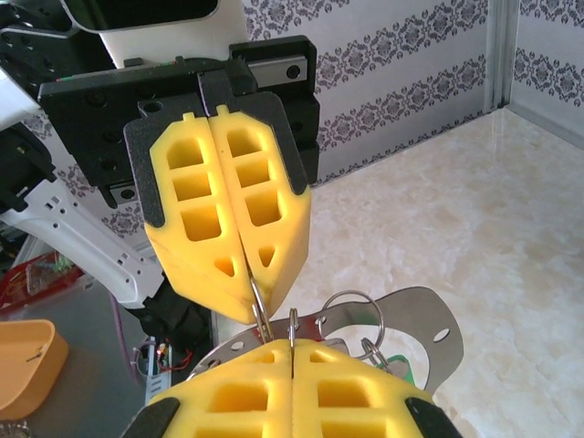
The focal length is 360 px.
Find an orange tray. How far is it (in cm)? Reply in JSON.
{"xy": [33, 350], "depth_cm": 68.4}
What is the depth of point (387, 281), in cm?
56.6
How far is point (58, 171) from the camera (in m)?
0.694
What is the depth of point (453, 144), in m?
0.745
